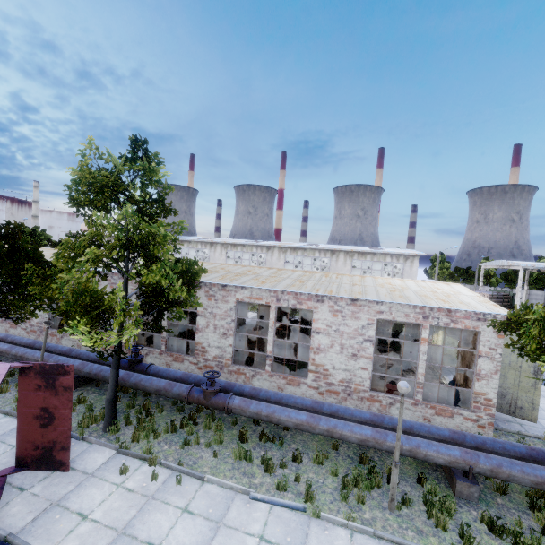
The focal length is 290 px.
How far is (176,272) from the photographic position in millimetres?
11284

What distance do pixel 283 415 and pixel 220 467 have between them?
244 cm

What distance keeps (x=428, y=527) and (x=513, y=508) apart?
2891 millimetres

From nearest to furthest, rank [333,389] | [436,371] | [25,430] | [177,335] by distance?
[25,430]
[333,389]
[177,335]
[436,371]

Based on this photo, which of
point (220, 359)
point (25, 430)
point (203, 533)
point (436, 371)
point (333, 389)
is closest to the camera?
point (203, 533)

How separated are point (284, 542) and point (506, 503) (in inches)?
260

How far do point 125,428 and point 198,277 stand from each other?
19.5ft

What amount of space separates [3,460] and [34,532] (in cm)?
322

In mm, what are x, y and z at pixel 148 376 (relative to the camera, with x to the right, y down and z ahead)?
(-5041, 4208, 11517)

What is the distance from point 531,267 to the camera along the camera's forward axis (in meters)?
41.5

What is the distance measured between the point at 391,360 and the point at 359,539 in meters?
14.2

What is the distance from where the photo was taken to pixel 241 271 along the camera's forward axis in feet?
56.9

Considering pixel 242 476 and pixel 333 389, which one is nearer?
pixel 242 476

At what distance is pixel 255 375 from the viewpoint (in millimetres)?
13432

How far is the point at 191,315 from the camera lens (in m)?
26.7

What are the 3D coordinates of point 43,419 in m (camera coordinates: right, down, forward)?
(-6.25, 4.03, 7.69)

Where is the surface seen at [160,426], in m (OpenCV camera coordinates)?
(-4.12, 5.62, 10.39)

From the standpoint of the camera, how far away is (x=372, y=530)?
271 inches

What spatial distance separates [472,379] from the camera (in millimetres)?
11188

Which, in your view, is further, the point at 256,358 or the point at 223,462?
the point at 256,358

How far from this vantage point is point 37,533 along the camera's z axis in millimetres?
6199

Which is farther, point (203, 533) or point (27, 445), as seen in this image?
point (27, 445)

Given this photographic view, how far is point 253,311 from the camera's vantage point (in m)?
33.1
